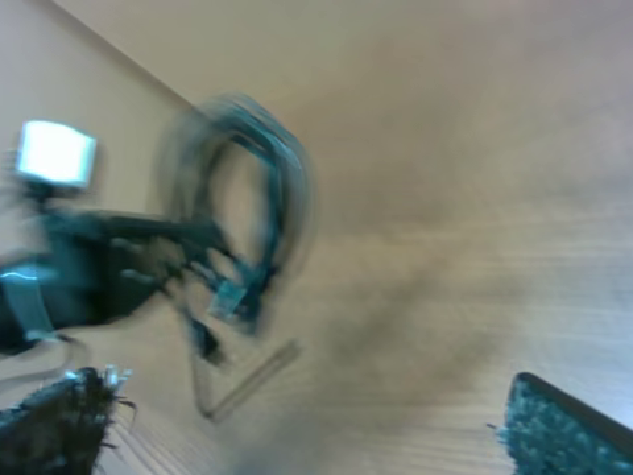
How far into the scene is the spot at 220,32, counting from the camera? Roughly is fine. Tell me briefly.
Somewhere near 810 mm.
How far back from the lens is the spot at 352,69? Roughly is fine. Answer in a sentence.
The depth is 704 mm.
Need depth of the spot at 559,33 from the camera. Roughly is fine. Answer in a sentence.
That's 430 mm.
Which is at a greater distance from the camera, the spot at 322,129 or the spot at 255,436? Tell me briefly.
Looks like the spot at 322,129.
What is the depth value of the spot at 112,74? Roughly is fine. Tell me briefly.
1008 mm or so.
